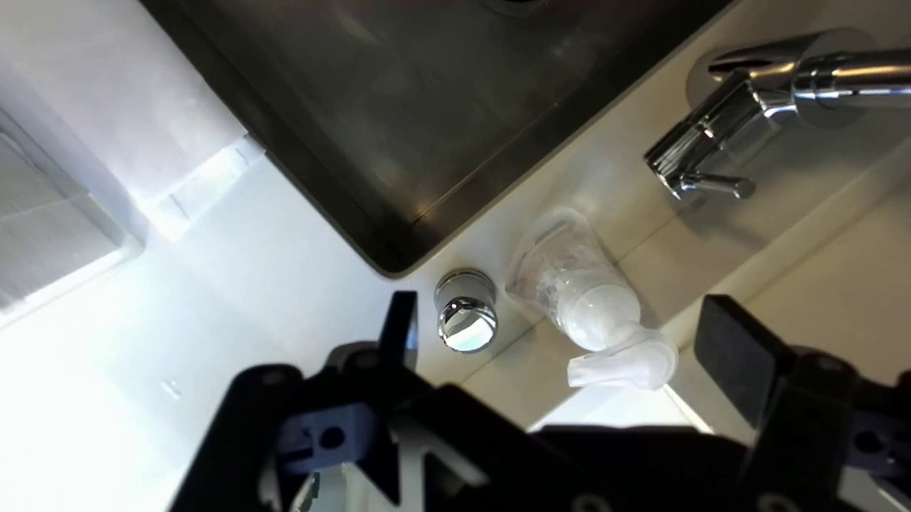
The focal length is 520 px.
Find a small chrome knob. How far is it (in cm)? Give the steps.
Position in the image: (463, 297)
Edges: (438, 312), (493, 309)
Size in the image = sqrt((493 - 438)**2 + (312 - 309)**2) = 55 px
Real size ~ 3.6 cm
Depth = focal length * real size / size in the image = 520 * 3.6 / 55 = 34.0 cm
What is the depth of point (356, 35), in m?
0.50
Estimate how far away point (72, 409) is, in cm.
38.9
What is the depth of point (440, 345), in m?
0.41
